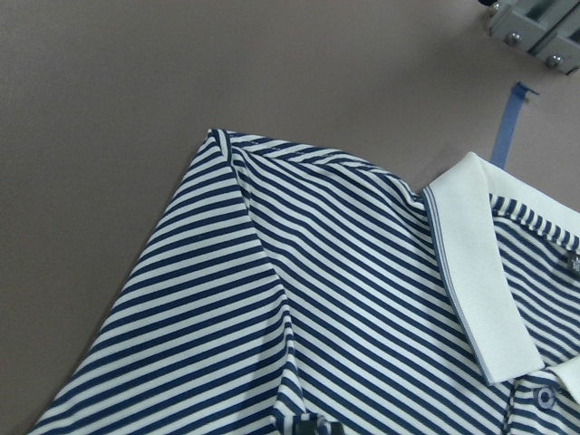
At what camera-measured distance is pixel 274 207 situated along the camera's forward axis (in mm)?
218

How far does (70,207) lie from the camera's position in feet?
0.653

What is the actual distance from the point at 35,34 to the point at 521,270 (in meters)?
0.300

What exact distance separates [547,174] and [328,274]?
161mm

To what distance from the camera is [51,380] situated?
173mm

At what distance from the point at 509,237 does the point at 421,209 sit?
0.190 feet

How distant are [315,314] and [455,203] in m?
0.100

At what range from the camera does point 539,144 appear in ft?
0.887

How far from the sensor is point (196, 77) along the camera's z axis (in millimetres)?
238

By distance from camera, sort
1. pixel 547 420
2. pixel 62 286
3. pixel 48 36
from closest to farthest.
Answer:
pixel 62 286, pixel 547 420, pixel 48 36

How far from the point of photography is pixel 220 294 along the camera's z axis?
19.3cm

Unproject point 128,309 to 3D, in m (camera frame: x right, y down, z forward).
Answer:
(-0.071, 0.040, 0.185)

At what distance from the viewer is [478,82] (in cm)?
27.9

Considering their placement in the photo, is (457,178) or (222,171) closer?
(222,171)

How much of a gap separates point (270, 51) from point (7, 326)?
19.8 cm

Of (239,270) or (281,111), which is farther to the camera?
(281,111)

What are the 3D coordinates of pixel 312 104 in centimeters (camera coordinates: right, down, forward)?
(1.3, -6.7, 24.7)

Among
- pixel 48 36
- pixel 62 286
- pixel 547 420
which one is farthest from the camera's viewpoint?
pixel 48 36

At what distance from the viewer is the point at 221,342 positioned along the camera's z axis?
0.186 metres

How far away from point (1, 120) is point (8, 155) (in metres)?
0.020

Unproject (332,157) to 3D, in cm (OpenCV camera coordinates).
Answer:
(2.3, -3.4, 23.3)

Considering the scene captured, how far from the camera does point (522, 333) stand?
0.215m
